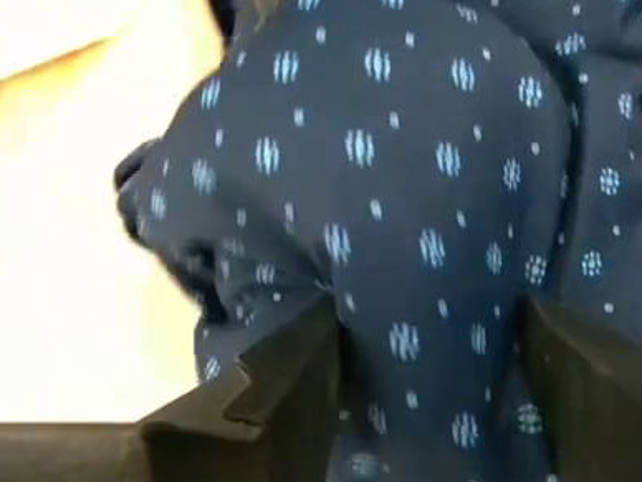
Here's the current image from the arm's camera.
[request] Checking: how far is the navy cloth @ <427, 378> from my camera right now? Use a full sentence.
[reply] As far as I can tell, the navy cloth @ <427, 378> is 98 millimeters from the camera.
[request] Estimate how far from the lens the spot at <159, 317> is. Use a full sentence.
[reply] In camera coordinates, the spot at <159, 317> has a depth of 326 millimeters.
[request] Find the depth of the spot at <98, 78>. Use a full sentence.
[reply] The z-distance from the camera to the spot at <98, 78> is 435 millimeters.
